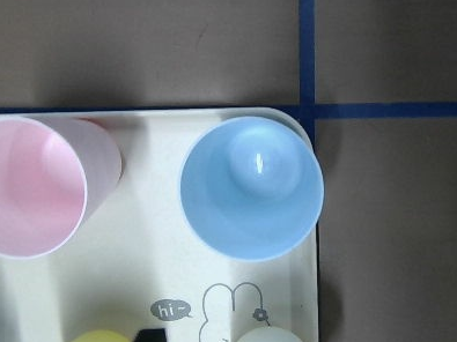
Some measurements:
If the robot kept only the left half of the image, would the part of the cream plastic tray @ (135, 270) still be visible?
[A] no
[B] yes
B
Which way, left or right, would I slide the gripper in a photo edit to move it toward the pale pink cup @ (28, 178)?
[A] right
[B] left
B
